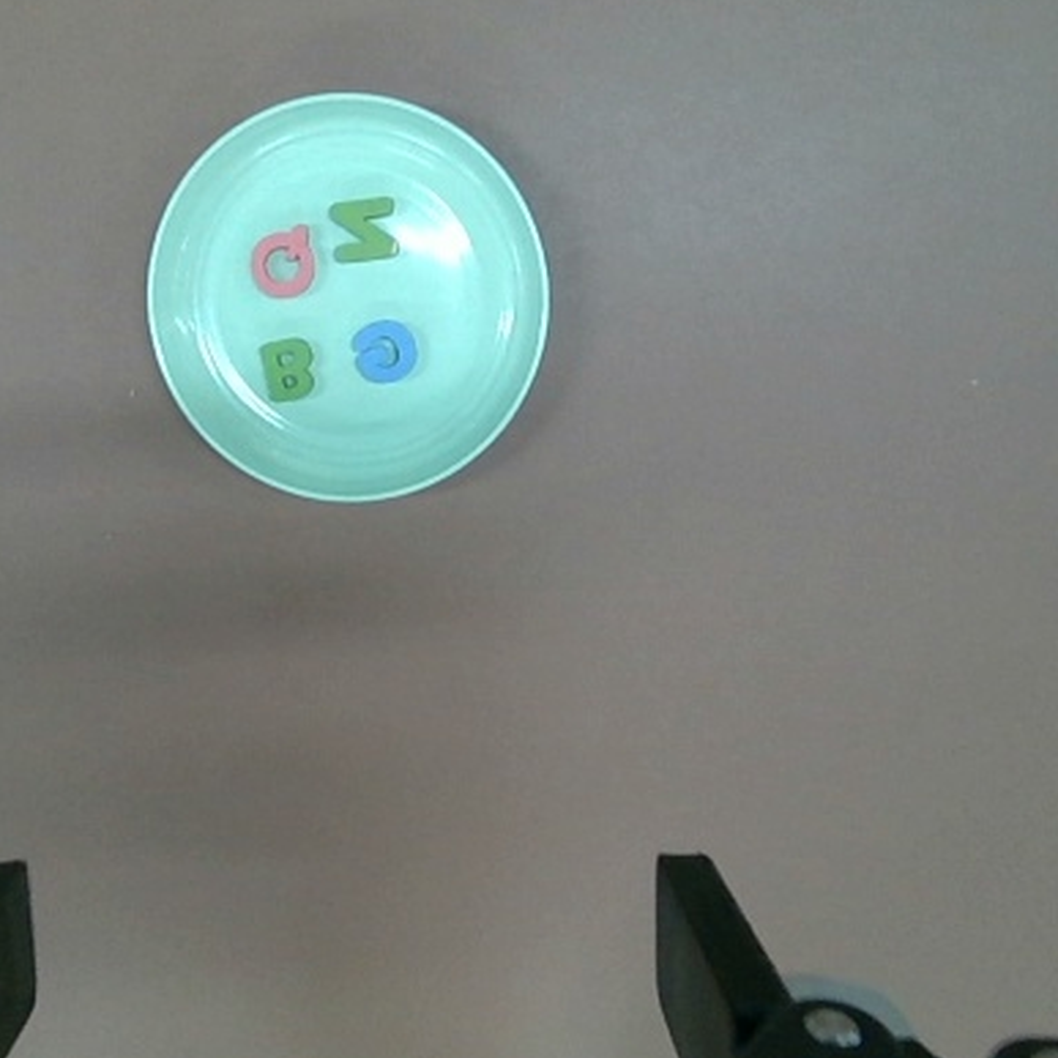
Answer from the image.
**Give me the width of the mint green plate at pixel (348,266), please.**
Roughly 19.7 cm.

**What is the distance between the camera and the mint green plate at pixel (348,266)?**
Roughly 53.7 cm.

